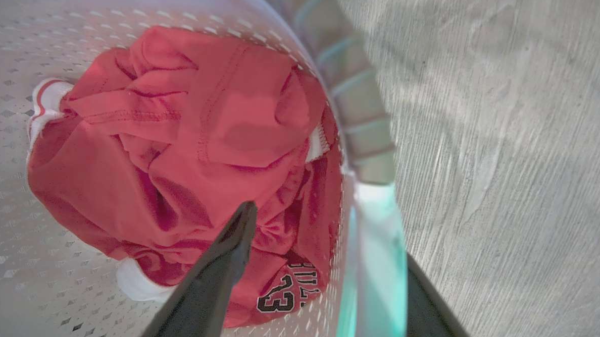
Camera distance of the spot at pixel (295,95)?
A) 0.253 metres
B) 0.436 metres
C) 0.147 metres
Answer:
C
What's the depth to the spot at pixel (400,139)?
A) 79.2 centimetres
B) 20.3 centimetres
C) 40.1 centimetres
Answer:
B
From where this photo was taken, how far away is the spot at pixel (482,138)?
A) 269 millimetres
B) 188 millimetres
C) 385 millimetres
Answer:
B
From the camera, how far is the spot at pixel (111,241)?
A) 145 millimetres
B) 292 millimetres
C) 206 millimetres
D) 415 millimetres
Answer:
C
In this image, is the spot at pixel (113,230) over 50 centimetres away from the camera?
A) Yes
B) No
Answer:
B
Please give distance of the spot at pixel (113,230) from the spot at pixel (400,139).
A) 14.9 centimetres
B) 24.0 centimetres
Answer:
B
